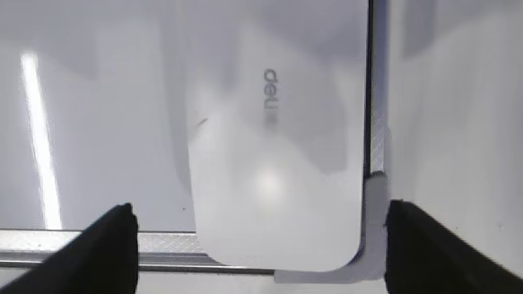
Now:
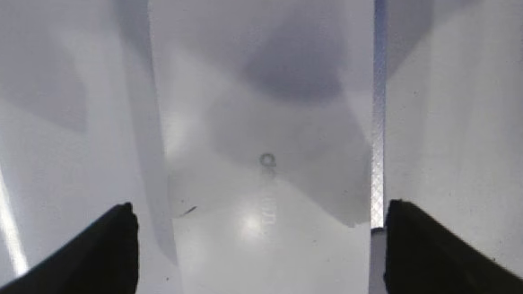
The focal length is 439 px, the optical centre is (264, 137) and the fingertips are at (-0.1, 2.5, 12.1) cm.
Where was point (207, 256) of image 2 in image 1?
[216, 171]
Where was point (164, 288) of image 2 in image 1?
[181, 217]
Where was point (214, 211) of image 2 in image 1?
[222, 122]
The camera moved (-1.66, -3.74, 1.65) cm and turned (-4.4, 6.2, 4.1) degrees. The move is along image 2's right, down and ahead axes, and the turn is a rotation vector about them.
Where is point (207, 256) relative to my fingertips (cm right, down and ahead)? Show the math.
In image 1: (216, 171)
Lens distortion: small
Corrected for the turn = (216, 171) rotated by (4.4, -6.2, -4.1) degrees = (169, 143)
Parallax in y = 143 - 256 = -113 px
Pixels from centre = 143 - 137 = 6 px
Depth = (focal length * move down - pixels from centre * move ahead) / parallax = (439 * (-3.74) - 6 * 1.65) / (-113) = (-1641.86 - 9.9) / (-113) = -1651.76 / (-113) = 14.6 cm
Right of the camera = (x - centre x) * depth / focal length = (207 - 264) * 14.6 / 439 = -1.9 cm
Down from the camera = (y - centre y) * depth / focal length = (256 - 137) * 14.6 / 439 = 4.0 cm
Offset = (right, down, depth) - fingertips = (-1.9, 4.0, 14.6) - (-0.1, 2.5, 12.1) = (-1.8, 1.5, 2.5) cm
Between the fingers? no
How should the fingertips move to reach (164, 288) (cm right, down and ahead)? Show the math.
In image 1: (181, 217)
Lens distortion: small
Corrected for the turn = (181, 217) rotated by (4.4, -6.2, -4.1) degrees = (137, 192)
Parallax in y = 192 - 288 = -96 px
Pixels from centre = 192 - 137 = 55 px
Depth = (focal length * move down - pixels from centre * move ahead) / parallax = (439 * (-3.74) - 55 * 1.65) / (-96) = (-1641.86 - 90.75) / (-96) = -1732.61 / (-96) = 18.0 cm
Right of the camera = (x - centre x) * depth / focal length = (164 - 264) * 18.0 / 439 = -4.1 cm
Down from the camera = (y - centre y) * depth / focal length = (288 - 137) * 18.0 / 439 = 6.2 cm
Offset = (right, down, depth) - fingertips = (-4.1, 6.2, 18.0) - (-0.1, 2.5, 12.1) = (-4.0, 3.7, 5.9) cm
Between the fingers? no
